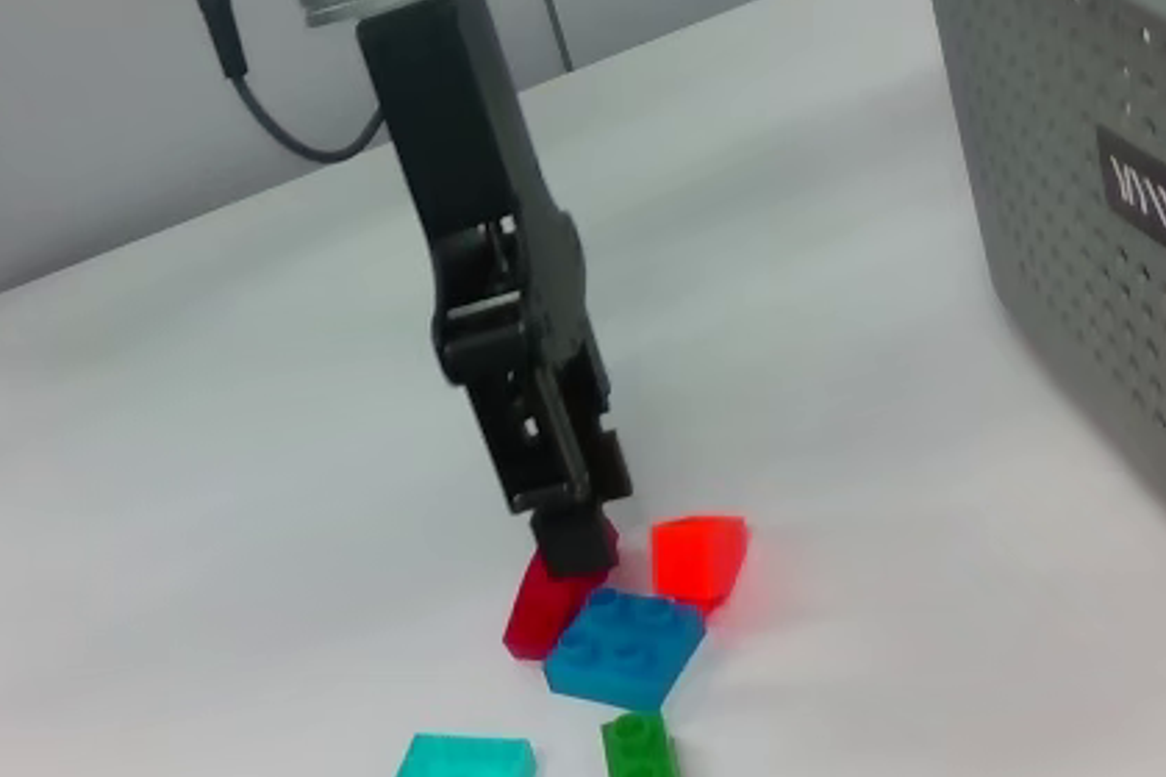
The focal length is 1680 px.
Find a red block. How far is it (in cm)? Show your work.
Pixel: (700, 559)
Edges: (651, 564), (742, 564)
Size in the image = 742 - 651 = 91 px
Real size ≈ 2.5 cm
Depth = focal length · real size / size in the image = 1680 · 2.5 / 91 = 46.2 cm
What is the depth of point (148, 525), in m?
0.57
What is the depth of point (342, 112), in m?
0.81
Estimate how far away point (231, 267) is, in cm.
72.5
